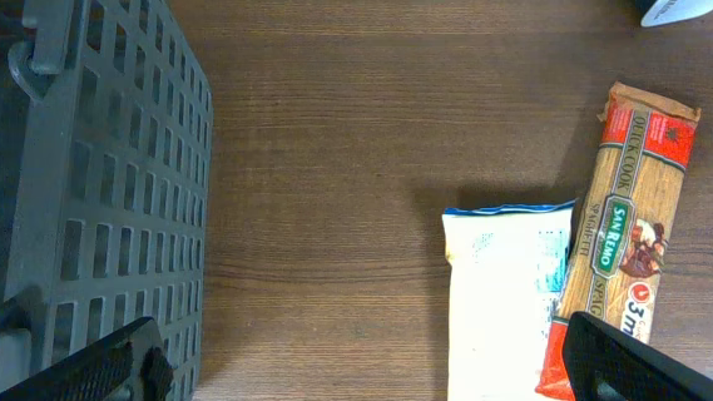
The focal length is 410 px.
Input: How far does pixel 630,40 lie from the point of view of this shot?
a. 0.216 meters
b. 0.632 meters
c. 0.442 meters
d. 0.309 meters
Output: c
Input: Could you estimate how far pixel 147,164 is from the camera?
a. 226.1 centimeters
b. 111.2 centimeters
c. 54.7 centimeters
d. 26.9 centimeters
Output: d
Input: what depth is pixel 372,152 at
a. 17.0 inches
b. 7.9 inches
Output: a
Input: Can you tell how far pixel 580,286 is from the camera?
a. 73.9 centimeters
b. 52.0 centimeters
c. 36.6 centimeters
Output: c
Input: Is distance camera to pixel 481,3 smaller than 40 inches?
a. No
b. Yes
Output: b
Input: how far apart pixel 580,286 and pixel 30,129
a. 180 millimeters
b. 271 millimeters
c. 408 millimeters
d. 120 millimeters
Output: c
